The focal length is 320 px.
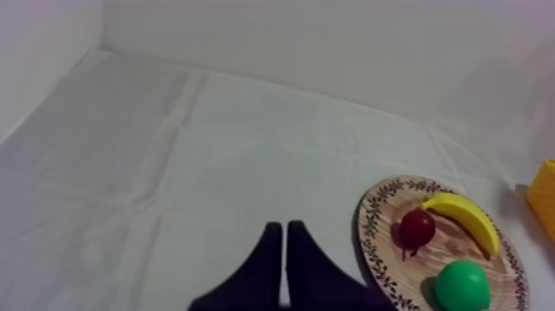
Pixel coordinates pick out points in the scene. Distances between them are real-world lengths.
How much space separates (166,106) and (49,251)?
0.320 metres

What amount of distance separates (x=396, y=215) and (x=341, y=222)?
89mm

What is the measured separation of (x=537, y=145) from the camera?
2.597 ft

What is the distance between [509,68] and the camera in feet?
2.174

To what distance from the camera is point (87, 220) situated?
0.296 metres

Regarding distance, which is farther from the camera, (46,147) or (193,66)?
(193,66)

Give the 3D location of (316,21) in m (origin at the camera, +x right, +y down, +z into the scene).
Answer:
(0.081, -0.280, 0.614)

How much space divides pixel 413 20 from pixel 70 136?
691mm

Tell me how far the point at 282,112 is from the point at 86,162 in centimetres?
35.4

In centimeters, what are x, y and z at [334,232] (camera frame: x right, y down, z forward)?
(7.1, 9.1, 38.4)

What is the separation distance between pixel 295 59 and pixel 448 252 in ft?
1.571

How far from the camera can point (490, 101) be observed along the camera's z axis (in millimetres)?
717

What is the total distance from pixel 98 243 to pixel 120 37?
1.686 feet

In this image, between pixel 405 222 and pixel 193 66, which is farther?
pixel 193 66

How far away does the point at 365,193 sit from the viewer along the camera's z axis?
0.453m

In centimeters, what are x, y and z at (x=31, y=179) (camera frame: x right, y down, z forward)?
(-30.4, 2.7, 30.9)

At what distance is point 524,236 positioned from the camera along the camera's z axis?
484mm

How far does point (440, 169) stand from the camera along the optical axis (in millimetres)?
583

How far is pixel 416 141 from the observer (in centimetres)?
64.6

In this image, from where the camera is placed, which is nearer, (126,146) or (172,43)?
(126,146)

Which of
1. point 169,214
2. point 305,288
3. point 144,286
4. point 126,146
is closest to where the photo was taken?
point 305,288

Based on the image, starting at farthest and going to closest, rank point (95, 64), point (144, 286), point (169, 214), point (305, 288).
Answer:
point (95, 64) > point (169, 214) > point (144, 286) > point (305, 288)

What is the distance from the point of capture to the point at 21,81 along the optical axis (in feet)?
1.194
